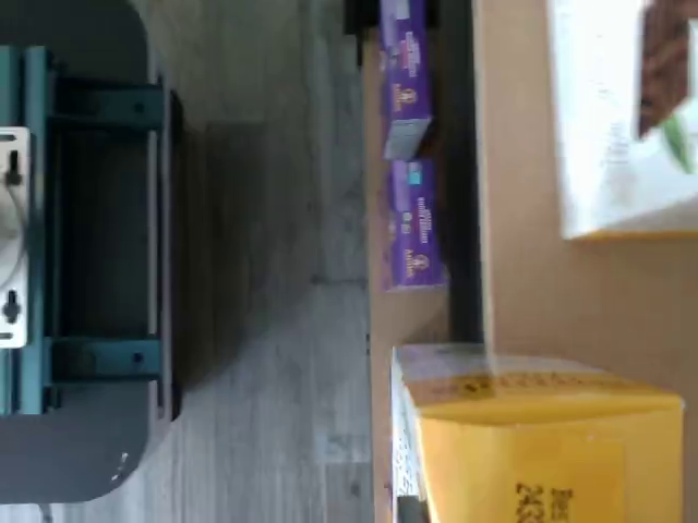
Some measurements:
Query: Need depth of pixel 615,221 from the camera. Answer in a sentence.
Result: Pixel 615,221 sits 211 mm from the camera.
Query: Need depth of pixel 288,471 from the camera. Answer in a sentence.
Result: Pixel 288,471 sits 957 mm from the camera.
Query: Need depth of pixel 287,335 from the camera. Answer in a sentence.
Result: Pixel 287,335 sits 973 mm from the camera.
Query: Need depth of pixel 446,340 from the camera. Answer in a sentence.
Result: Pixel 446,340 sits 915 mm from the camera.
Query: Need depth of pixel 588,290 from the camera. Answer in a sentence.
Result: Pixel 588,290 sits 255 mm from the camera.
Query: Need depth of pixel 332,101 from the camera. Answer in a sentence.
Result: Pixel 332,101 sits 1006 mm from the camera.
